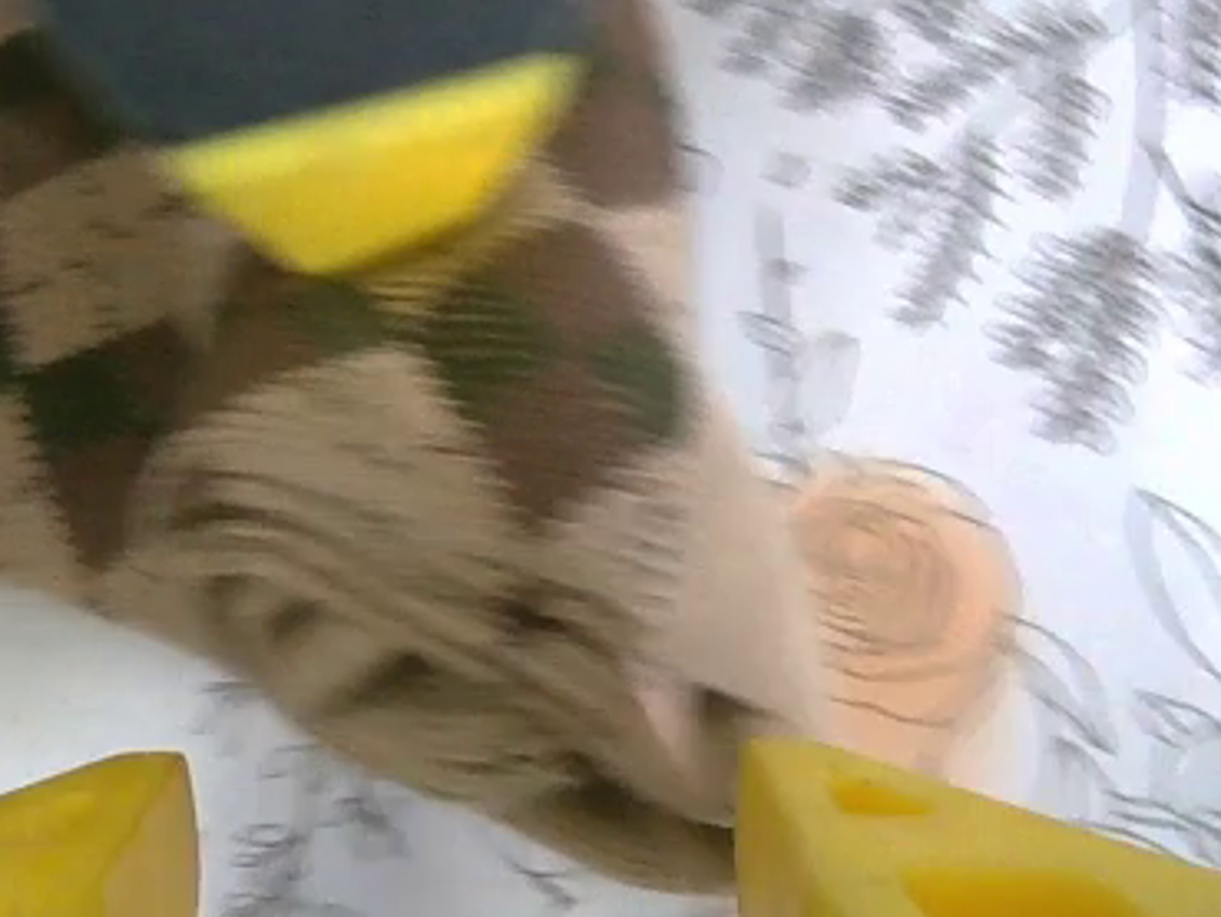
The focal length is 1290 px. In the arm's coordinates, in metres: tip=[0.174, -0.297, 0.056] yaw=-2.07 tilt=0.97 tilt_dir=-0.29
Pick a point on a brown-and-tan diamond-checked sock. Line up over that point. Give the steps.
Brown-and-tan diamond-checked sock: pixel (445, 494)
Going straight down, the gripper lands at: (514, 839)
Gap right in the image ≈ -0.001 m
Gap up in the image ≈ 0.025 m
Image right, in the arm's axes = (cos(yaw), sin(yaw)) = (cos(-2.07), sin(-2.07)) = (-0.479, -0.878)
Image up, in the arm's axes = (-sin(yaw), cos(yaw)) = (0.878, -0.479)
Move = gap right × image right + gap up × image up = -0.001 × (-0.479, -0.878) + 0.025 × (0.878, -0.479) = (0.022, -0.011) m
Goal = tip + move = (0.174, -0.297) + (0.022, -0.011) = (0.196, -0.308) m
Length of the move = √(0.022² + (-0.011)²) = 0.025 m
Already lined up (within 0.02 m)? 0.025 ≥ 0.02, so no
